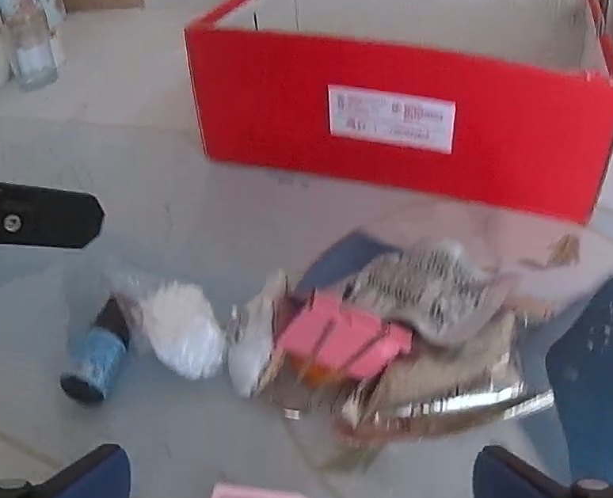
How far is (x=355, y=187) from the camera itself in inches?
16.21

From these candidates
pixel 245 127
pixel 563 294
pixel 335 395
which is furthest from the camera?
pixel 245 127

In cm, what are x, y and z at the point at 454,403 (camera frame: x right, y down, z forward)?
(6.4, 6.5, 24.0)

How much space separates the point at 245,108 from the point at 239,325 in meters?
0.182

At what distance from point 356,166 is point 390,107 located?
0.057 meters

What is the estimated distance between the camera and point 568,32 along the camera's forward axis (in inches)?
18.51

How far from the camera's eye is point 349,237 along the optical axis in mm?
371

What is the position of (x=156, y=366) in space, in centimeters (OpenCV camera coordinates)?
(-8.0, 6.2, 30.3)

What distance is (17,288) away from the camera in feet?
1.174

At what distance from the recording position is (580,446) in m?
0.249

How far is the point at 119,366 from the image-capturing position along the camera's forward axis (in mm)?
295

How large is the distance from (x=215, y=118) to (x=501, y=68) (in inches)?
7.96

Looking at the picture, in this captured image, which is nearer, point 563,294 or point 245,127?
point 563,294

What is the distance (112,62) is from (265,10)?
0.807 ft

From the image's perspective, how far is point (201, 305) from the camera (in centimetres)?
29.3

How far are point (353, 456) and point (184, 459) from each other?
79 mm

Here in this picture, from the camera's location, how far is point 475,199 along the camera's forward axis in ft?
1.274

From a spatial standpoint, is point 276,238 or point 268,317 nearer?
point 268,317

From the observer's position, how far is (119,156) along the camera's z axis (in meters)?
0.469

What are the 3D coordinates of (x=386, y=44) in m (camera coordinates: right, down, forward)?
(0.047, -0.121, 0.331)

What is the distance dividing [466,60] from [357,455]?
223 mm

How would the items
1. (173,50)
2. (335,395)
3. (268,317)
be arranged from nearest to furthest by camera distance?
(268,317) < (335,395) < (173,50)
